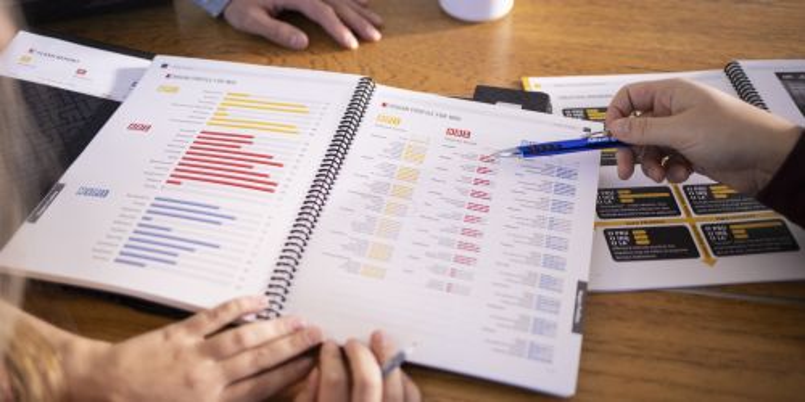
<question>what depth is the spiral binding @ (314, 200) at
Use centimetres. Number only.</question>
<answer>82.5</answer>
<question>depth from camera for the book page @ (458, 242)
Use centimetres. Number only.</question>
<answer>81.0</answer>
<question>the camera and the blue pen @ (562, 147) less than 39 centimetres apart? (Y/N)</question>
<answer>N</answer>
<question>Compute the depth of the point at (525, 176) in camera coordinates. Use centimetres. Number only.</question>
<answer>85.8</answer>
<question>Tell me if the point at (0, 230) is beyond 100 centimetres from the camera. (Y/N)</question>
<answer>N</answer>
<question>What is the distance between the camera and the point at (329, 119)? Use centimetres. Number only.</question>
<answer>89.1</answer>
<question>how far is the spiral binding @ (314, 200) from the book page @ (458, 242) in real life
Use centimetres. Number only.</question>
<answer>11.7</answer>
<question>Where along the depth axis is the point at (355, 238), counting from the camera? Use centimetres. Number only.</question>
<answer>81.1</answer>
